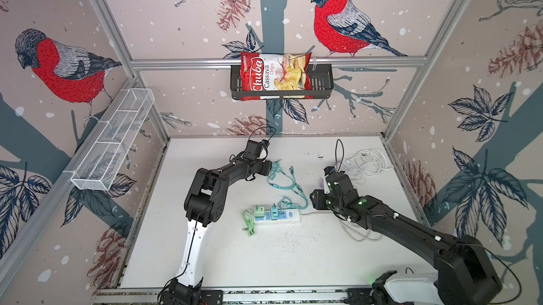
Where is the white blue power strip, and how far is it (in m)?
(283, 215), 0.917 m
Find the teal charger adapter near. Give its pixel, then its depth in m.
(274, 210), 0.881 m
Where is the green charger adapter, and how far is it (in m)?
(259, 211), 0.881 m
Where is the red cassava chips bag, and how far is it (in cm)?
(264, 77), 90.9 cm
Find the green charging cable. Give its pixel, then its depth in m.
(249, 219), 0.906 m
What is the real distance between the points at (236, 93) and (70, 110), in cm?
54.3
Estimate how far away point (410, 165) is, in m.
1.10
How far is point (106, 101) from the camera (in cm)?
86.0
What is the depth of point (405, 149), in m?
1.14
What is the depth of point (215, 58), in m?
0.98
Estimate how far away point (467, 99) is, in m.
0.77
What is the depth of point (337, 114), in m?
1.22
